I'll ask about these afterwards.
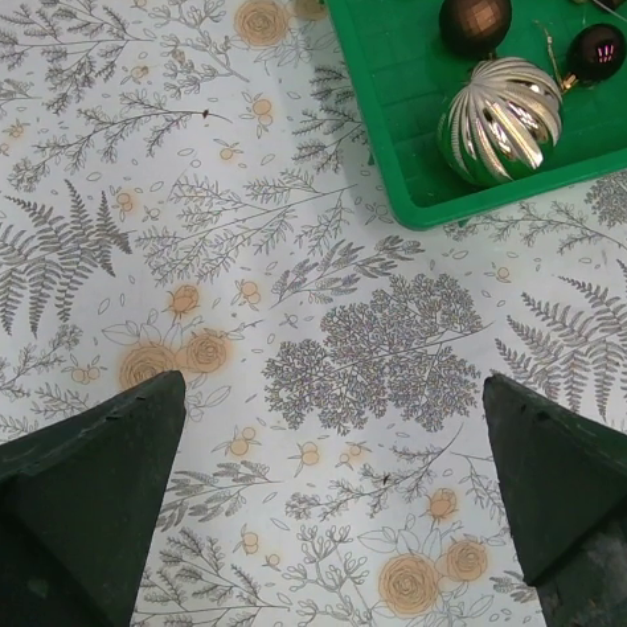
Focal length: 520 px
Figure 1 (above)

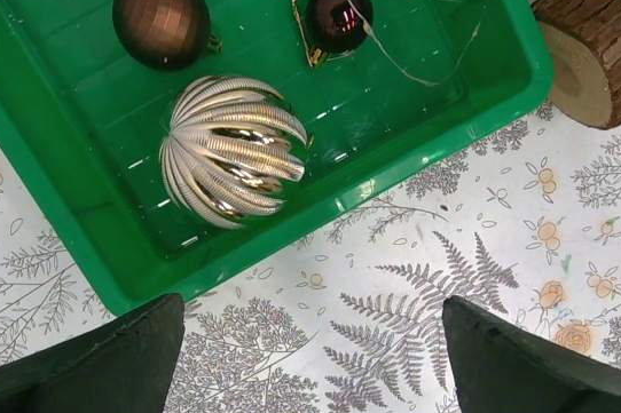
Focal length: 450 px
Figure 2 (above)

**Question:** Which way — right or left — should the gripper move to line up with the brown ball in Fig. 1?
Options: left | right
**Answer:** right

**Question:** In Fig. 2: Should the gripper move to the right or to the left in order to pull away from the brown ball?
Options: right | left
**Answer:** right

